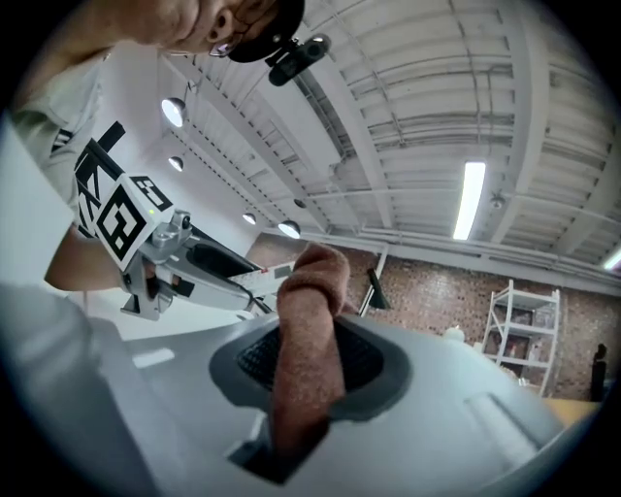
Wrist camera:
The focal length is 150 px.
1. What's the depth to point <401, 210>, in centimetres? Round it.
246 cm
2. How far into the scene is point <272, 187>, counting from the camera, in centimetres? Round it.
400 cm
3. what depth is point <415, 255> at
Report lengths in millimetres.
2523 mm
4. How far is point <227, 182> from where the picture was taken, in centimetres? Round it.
485 cm
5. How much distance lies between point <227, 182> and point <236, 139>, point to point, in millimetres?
2643 mm
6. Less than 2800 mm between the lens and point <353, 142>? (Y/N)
Y
